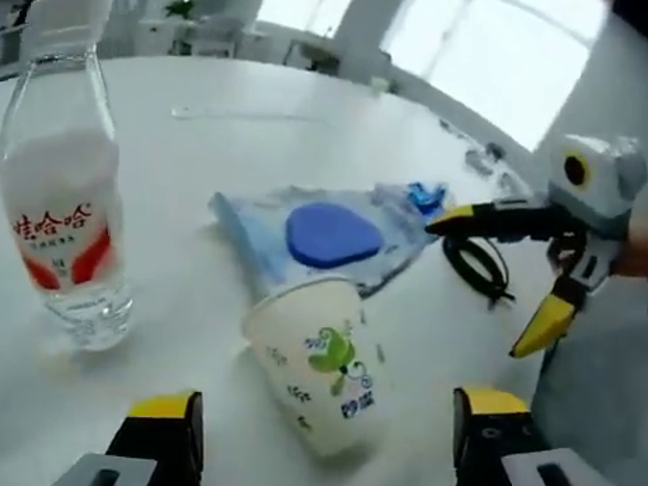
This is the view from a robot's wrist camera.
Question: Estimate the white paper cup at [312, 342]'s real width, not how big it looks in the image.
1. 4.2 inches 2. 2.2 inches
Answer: 2. 2.2 inches

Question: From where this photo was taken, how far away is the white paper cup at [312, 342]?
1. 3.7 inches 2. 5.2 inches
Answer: 2. 5.2 inches

